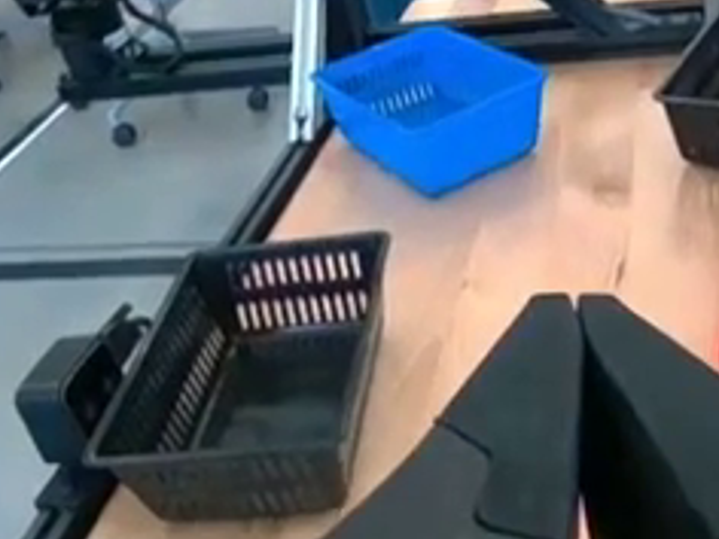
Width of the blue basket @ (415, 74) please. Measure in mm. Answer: Edge to edge, the blue basket @ (415, 74) spans 129 millimetres.
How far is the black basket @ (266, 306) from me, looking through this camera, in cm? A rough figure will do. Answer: Seen from the camera, the black basket @ (266, 306) lies at a depth of 52 centimetres.
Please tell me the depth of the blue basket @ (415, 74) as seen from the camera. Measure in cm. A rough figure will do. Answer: The camera is separated from the blue basket @ (415, 74) by 73 centimetres.
